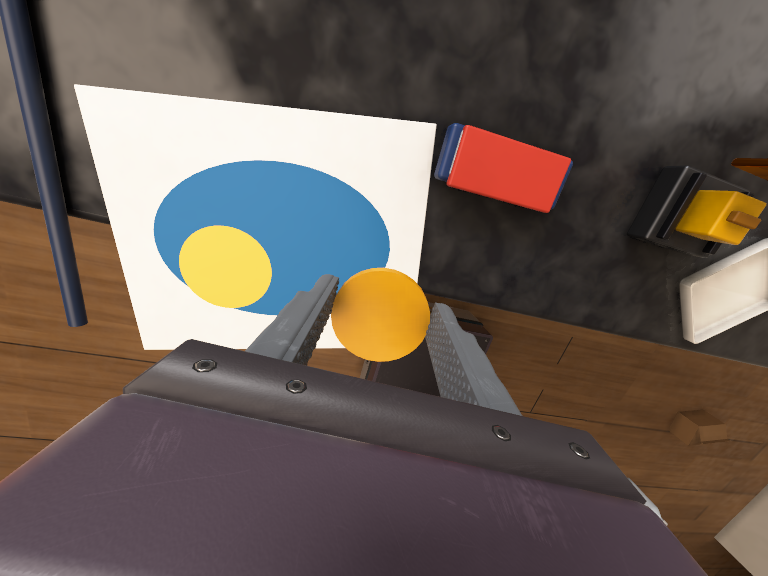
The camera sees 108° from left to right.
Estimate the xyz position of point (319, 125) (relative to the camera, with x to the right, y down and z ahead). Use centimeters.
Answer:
(-6.6, -16.6, 28.9)

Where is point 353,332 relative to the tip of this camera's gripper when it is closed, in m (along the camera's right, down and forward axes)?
(-0.020, 0.017, 0.000)

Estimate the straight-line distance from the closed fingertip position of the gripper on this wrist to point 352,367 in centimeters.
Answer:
116.6

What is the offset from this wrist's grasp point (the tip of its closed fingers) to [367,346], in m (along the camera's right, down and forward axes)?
(-0.010, 0.027, 0.004)

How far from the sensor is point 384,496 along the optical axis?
0.046 m

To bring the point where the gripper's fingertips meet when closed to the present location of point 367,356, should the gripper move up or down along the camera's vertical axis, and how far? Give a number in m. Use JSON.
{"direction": "down", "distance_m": 0.034}

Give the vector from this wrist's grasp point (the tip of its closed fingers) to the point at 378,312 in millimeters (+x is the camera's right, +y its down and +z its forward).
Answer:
(-3, 4, -4)

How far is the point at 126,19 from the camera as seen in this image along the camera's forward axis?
0.245 metres

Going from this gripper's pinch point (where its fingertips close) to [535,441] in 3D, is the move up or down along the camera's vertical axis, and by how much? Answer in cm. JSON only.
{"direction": "down", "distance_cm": 2.6}

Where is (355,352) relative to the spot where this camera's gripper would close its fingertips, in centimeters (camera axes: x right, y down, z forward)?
(-1.9, 3.2, 0.5)

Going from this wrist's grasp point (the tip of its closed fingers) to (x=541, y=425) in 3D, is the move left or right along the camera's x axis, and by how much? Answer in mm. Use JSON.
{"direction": "right", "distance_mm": 43}

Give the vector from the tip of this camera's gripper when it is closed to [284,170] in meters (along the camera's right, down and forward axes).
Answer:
(-0.105, -0.136, 0.114)

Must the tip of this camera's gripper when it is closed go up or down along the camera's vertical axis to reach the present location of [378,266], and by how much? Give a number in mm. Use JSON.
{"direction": "up", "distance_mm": 39}

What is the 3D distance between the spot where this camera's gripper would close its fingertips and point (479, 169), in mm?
205

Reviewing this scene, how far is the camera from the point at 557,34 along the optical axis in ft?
0.949

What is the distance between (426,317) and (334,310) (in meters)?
0.059

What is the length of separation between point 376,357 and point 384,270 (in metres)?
0.061

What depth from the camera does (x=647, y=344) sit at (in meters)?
1.465

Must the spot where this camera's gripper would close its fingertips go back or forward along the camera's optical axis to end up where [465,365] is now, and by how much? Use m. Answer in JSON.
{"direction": "back", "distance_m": 0.068}

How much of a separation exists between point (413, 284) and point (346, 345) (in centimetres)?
6.1
